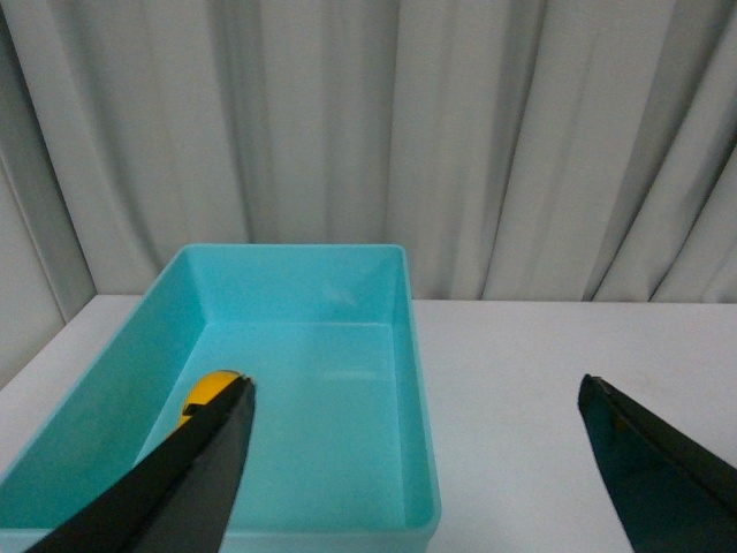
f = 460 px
Input: How long would a straight line from the pale pleated curtain located at (461, 139) to the spot at pixel (518, 328) be?
Output: 0.229 meters
Input: Looking from the camera, how much further away is the spot at pixel (518, 328) than the turquoise bin located at (417, 380)?
Output: 0.230 meters
Input: Has the white bench located at (553, 346) got more than 0.8 meters of space between it and the camera?
Output: no
Input: how far away is the spot at pixel (311, 144) from the camera in this shot
Output: 0.473 meters
